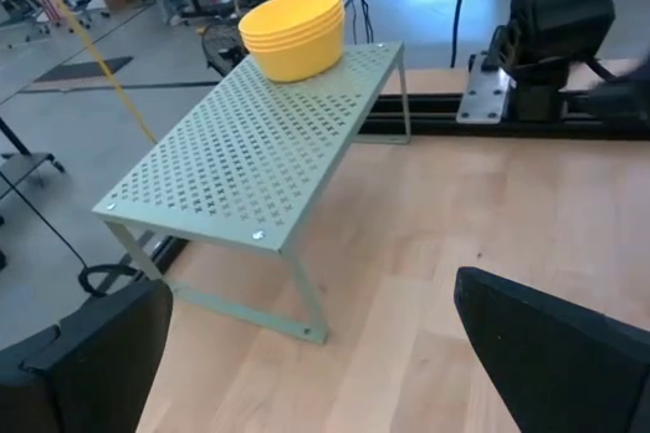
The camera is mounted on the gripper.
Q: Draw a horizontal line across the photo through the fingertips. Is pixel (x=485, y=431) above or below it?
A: Below
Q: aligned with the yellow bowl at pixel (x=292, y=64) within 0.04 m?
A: No
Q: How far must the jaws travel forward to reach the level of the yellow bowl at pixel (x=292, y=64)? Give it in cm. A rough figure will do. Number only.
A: 37
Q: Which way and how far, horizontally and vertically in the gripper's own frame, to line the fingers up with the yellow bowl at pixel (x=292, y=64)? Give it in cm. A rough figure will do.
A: right 1 and up 6
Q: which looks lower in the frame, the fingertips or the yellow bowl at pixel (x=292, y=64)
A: The fingertips
